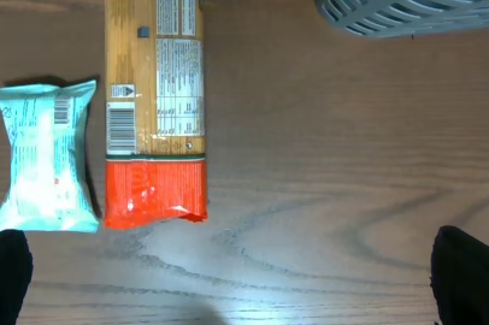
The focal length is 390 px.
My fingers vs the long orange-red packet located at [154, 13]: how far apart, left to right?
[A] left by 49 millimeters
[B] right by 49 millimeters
[A] left by 49 millimeters
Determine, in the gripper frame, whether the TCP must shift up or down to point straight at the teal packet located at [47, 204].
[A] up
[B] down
[B] down
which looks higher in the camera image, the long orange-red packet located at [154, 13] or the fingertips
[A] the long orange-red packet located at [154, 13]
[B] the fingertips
[A] the long orange-red packet located at [154, 13]
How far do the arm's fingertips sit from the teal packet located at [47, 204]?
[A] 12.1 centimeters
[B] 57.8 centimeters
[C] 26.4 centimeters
[C] 26.4 centimeters
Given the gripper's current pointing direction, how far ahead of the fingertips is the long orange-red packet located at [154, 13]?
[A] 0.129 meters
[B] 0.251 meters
[B] 0.251 meters
